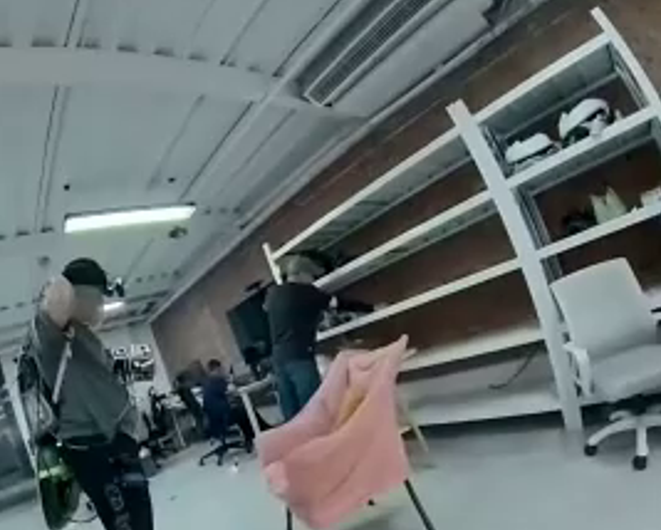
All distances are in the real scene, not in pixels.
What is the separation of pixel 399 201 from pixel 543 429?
203.8 cm

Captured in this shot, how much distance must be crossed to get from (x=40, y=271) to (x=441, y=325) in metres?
4.255

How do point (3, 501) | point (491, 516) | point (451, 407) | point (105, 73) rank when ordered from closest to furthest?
point (491, 516)
point (105, 73)
point (451, 407)
point (3, 501)

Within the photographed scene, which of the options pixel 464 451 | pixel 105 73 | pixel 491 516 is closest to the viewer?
pixel 491 516

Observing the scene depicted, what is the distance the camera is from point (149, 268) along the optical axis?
16.391ft

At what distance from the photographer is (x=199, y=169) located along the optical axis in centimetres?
345.7

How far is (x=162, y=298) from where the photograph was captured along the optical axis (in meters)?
5.115

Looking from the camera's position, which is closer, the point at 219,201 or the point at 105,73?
the point at 105,73

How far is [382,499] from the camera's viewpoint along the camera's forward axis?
6.290 ft

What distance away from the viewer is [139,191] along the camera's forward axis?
10.777 feet

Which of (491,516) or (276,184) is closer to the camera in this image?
(491,516)

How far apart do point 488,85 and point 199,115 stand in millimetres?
2141

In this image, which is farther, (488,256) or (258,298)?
(258,298)

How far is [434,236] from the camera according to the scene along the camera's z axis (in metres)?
2.971

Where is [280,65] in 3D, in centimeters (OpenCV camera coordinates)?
(-28.6, -146.5, 274.4)

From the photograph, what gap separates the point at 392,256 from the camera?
10.329 ft

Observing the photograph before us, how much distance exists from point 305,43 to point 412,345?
2.488 meters

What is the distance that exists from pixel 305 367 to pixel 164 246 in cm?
301.9

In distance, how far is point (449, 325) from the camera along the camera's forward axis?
316.4 cm

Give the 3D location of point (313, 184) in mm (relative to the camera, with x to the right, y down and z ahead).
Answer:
(-158, -816, 3970)

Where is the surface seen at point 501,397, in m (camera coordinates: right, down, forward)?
(1.251, 0.864, 2.620)

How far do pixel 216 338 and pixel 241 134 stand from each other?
9.747ft

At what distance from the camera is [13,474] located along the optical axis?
347.0 centimetres
